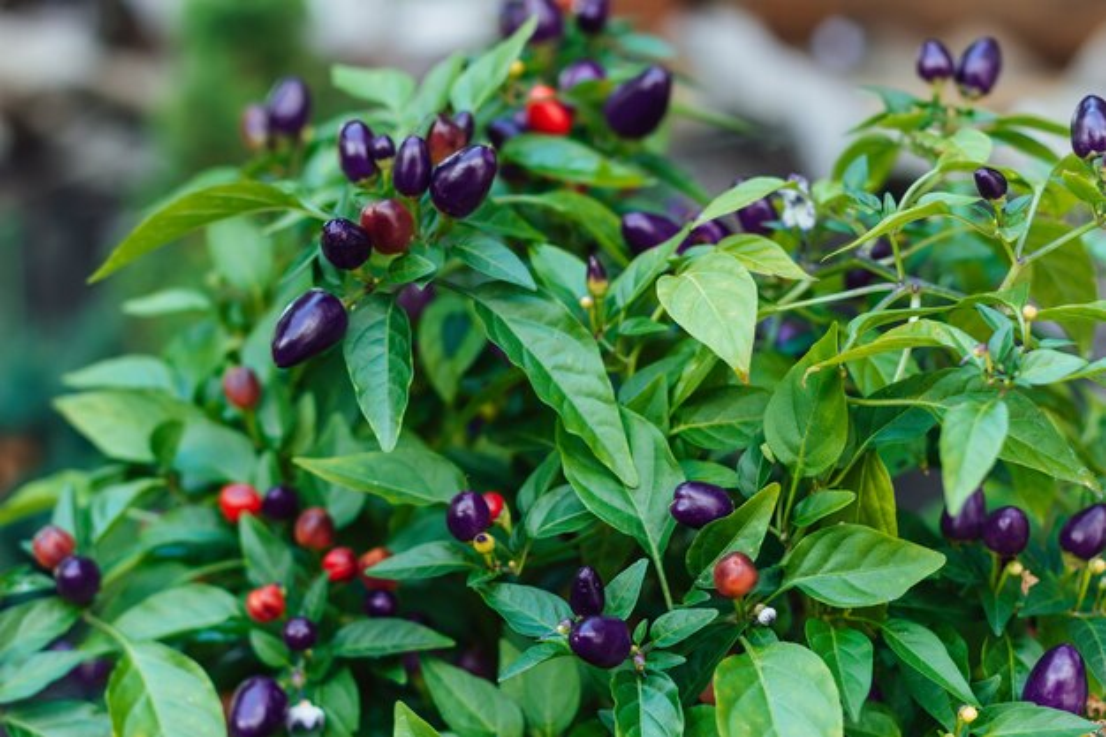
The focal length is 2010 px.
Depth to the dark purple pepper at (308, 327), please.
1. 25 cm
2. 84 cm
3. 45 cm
3

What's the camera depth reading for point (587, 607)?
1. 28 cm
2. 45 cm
2

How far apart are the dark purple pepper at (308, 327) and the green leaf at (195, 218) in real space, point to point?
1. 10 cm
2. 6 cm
2

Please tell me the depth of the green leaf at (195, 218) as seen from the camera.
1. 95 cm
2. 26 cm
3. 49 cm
3

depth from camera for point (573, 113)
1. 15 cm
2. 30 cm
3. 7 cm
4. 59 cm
4

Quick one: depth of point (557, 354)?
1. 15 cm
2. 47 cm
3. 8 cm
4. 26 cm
2

